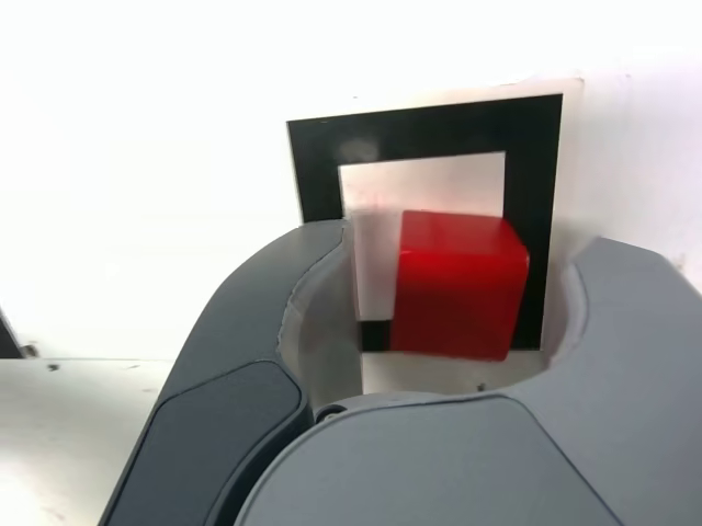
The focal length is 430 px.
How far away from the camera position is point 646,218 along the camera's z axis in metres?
0.158

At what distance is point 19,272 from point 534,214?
23.8cm

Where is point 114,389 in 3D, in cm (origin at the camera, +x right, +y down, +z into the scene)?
(-12.9, 7.0, 23.5)

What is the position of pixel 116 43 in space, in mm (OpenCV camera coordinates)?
(-85, -81, 156)

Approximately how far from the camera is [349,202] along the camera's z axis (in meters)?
0.170

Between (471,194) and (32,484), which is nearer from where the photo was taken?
(471,194)

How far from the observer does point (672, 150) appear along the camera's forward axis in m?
0.147

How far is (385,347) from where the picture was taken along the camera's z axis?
0.649 ft

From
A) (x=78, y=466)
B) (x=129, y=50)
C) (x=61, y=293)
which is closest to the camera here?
(x=129, y=50)

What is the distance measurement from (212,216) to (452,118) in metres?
0.104

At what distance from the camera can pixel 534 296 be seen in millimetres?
177

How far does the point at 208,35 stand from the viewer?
15.1cm

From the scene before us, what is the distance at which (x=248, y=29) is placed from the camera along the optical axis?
149 millimetres

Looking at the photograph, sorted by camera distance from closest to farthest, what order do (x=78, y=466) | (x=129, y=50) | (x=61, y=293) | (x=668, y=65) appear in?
(x=668, y=65) < (x=129, y=50) < (x=61, y=293) < (x=78, y=466)

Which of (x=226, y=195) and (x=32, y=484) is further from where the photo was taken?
(x=32, y=484)

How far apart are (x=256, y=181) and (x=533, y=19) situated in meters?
0.112

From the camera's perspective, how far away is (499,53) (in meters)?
0.141

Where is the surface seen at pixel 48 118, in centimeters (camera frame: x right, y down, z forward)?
(-12.2, -5.9, 17.3)

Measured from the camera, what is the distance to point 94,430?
0.826ft

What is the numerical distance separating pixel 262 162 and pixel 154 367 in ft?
0.423

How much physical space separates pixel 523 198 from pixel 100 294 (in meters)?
0.197

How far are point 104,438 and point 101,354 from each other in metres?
0.066
